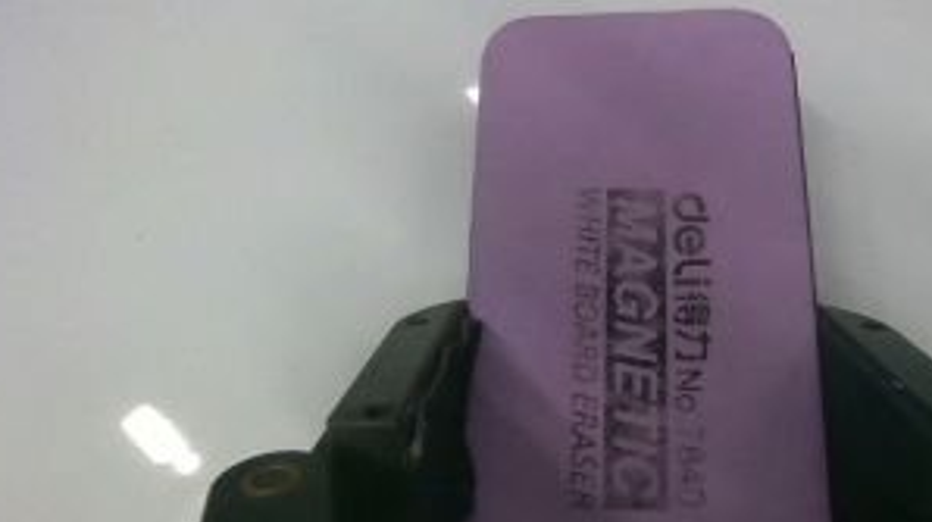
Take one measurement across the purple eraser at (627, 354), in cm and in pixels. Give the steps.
Physical size: about 4.2 cm
Endpoints: (480, 354), (814, 354)
Apparent size = 814 - 480 = 334 px
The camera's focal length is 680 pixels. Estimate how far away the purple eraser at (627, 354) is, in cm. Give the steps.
Depth = focal length * physical size / apparent size = 680 * 4.2 / 334 = 8.6 cm
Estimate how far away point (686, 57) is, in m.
0.09
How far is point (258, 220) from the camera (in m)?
0.14
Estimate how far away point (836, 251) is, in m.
0.13
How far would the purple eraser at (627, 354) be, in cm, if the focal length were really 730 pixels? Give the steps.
Depth = focal length * physical size / apparent size = 730 * 4.2 / 334 = 9.2 cm
